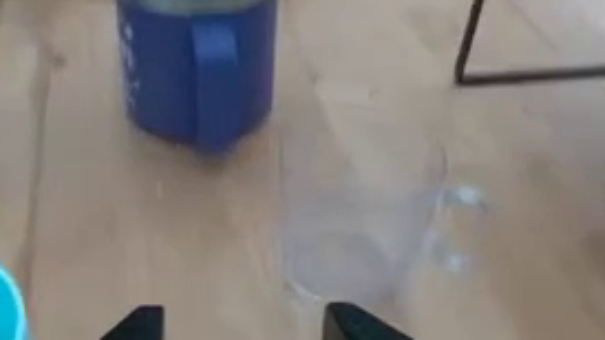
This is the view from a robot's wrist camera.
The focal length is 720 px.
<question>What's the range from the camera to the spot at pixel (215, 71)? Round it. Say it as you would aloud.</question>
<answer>fifteen inches</answer>
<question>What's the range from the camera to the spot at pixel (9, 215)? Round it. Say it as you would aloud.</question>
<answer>fifteen inches</answer>
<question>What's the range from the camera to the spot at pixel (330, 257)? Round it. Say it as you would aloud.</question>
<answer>fourteen inches</answer>
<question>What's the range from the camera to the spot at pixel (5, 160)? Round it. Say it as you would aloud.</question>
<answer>seventeen inches</answer>
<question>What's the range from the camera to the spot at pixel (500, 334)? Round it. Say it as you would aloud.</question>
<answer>fourteen inches</answer>
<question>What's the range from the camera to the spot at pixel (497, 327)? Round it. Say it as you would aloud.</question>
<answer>fourteen inches</answer>
